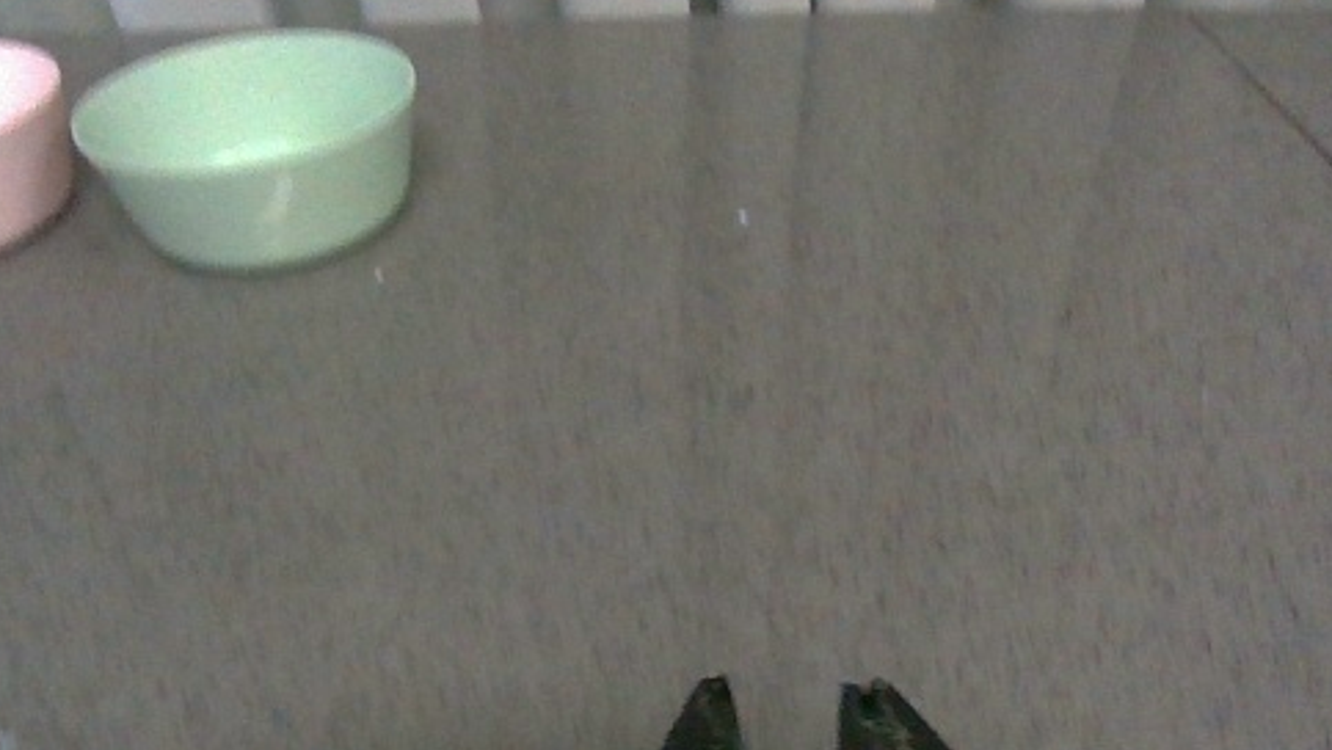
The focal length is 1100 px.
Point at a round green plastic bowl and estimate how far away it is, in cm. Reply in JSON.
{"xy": [279, 194], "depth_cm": 34.9}
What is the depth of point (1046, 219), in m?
0.391
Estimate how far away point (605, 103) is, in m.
0.469
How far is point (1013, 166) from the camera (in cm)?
42.0
